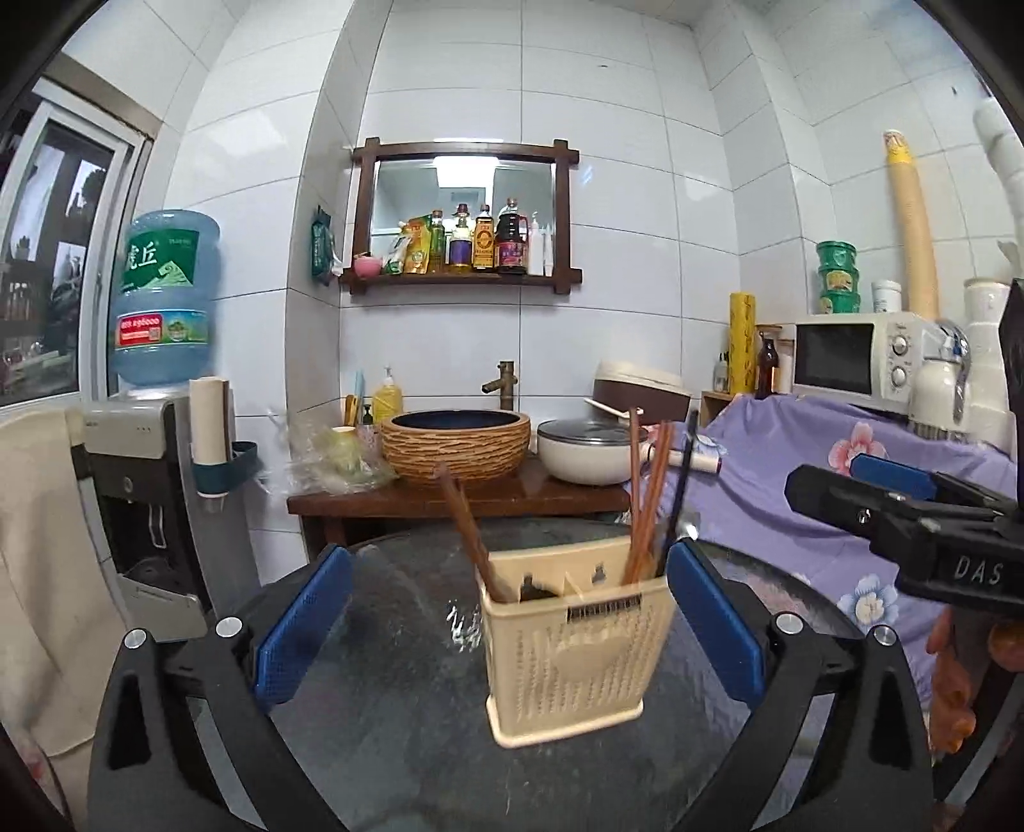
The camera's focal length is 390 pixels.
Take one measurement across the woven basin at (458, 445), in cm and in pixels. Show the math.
True span ≈ 36.5 cm
Edges: (380, 447), (528, 447)
Apparent span = 528 - 380 = 148 px
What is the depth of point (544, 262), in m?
1.163
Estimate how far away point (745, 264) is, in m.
1.251
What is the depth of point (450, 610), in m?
0.451
